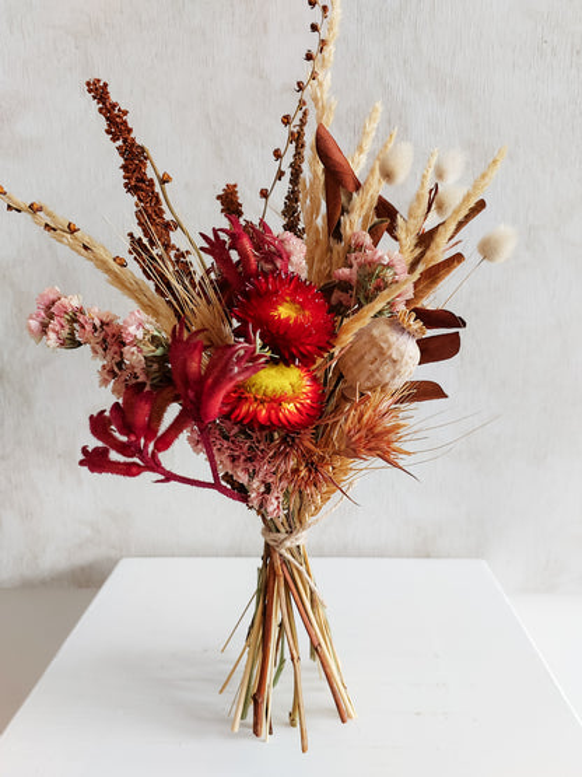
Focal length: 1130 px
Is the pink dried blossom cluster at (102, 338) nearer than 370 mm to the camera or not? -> no
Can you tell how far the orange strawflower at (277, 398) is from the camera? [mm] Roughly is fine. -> 561 mm
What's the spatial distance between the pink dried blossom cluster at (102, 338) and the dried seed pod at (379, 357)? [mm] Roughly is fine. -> 141 mm
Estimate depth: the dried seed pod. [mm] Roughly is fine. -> 566 mm
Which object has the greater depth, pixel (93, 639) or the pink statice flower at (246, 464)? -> pixel (93, 639)
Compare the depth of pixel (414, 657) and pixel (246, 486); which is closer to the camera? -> pixel (246, 486)
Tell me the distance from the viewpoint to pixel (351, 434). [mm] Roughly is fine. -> 586 mm
